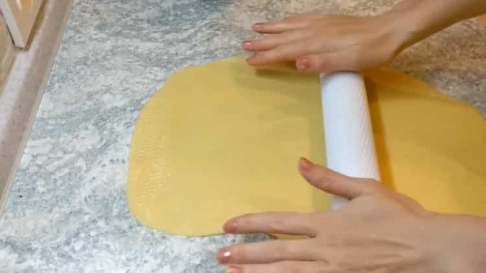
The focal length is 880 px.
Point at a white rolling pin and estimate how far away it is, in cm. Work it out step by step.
Pixel: (348, 129)
Edges: (341, 73), (347, 202)
Size in pixels = √((347 − 341)² + (202 − 73)²) = 129 px
Actual size ≈ 13.0 cm
Distance from the camera = focal length × actual size / size in pixels = 880 × 13.0 / 129 = 88.7 cm
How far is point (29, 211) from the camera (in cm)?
89.5
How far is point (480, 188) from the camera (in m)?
0.904
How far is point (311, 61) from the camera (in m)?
0.925
